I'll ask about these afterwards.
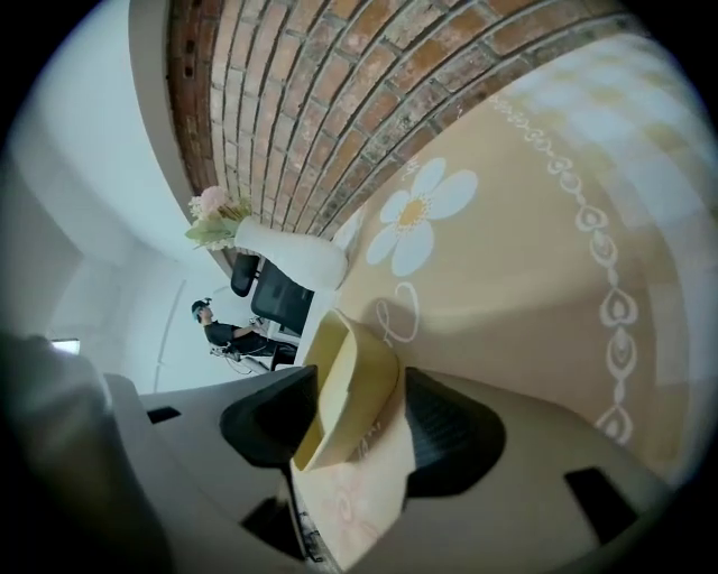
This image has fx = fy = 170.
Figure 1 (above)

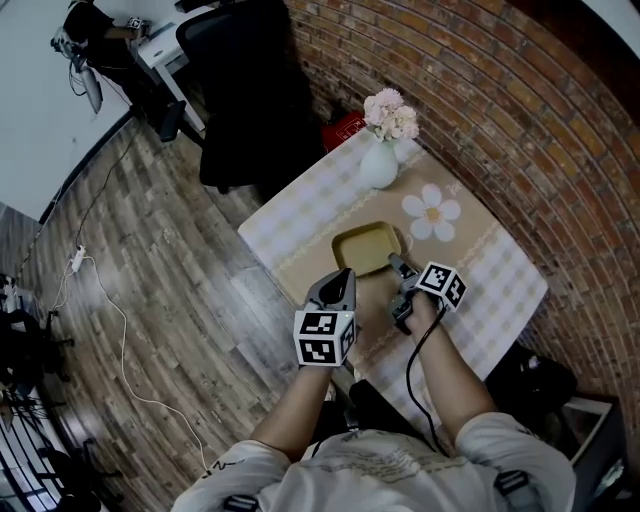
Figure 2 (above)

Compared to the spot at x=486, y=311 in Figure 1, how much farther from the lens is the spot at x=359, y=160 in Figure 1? 12.1 inches
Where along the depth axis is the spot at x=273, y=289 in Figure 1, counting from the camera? 43.6 inches
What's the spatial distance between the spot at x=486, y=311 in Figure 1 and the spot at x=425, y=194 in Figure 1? 6.4 inches
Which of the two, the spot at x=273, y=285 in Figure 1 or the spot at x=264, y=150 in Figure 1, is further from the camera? The spot at x=273, y=285 in Figure 1
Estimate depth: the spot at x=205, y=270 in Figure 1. 68.1 inches
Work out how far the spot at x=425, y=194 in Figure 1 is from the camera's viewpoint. 7.5 inches
